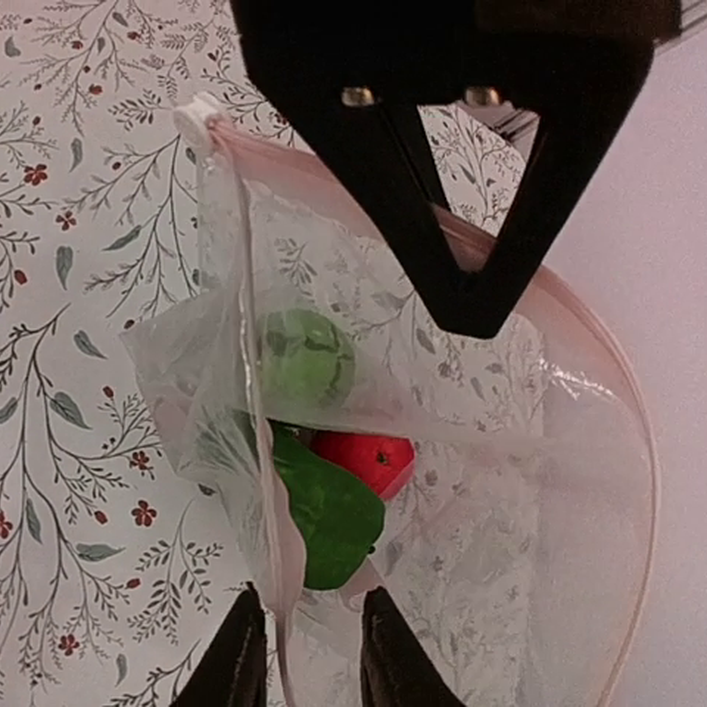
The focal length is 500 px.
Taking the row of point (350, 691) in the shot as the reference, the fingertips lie above it.
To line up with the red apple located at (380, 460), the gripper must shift right.
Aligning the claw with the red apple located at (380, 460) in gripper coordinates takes 5.0 cm right and 12.0 cm down.
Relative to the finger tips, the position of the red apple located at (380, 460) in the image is higher.
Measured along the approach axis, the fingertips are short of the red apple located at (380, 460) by 20.4 cm.
